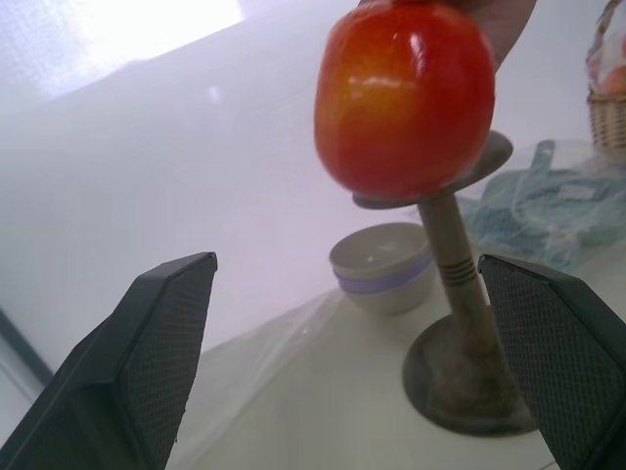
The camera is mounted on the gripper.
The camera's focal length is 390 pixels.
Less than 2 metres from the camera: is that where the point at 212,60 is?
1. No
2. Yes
2.
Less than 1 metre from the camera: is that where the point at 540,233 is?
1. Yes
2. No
1.
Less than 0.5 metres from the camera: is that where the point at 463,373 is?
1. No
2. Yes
2.
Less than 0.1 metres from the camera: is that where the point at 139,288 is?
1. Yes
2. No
1.
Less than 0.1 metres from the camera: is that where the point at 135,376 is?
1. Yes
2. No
1.
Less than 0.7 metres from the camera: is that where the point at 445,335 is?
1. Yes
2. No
1.
